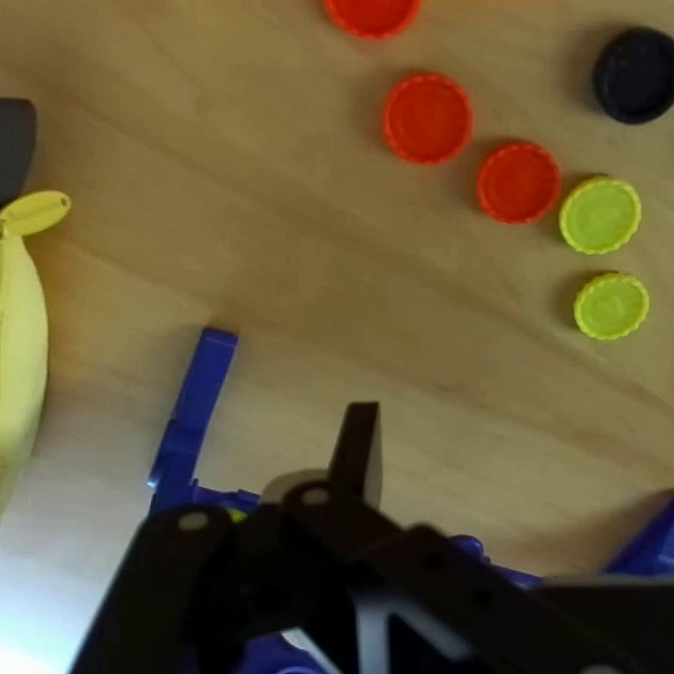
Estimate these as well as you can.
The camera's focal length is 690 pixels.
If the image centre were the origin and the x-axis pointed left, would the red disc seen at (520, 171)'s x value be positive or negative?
negative

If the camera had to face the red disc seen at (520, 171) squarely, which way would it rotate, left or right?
right

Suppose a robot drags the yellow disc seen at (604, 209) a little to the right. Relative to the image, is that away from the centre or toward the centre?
away from the centre

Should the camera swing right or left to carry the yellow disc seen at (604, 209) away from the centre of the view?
left

